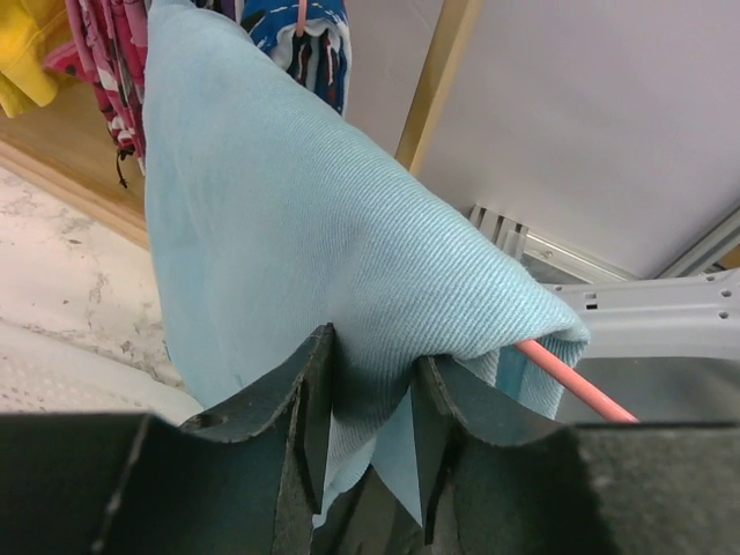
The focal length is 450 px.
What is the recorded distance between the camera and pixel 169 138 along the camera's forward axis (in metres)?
0.217

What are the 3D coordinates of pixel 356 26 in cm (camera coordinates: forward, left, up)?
(56.8, 2.5, 31.9)

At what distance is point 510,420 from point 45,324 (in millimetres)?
503

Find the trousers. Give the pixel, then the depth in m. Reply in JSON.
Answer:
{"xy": [302, 208], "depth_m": 0.152}

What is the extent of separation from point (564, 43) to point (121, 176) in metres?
0.526

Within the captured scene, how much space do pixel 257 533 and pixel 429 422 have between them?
41 millimetres

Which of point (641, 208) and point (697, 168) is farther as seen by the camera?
point (641, 208)

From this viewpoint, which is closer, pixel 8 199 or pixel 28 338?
pixel 28 338

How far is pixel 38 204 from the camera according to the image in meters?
0.519

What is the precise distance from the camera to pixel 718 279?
0.334 metres

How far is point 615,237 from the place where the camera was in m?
0.646

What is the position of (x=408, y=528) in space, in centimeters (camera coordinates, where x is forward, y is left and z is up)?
(40.2, -2.8, -22.3)

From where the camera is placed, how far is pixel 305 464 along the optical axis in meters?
0.081

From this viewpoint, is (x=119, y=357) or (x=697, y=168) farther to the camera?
(x=697, y=168)

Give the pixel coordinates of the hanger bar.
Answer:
(578,385)

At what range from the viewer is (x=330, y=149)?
154mm

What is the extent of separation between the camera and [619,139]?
0.553 metres

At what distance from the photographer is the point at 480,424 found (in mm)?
72

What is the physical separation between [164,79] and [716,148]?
0.583 meters
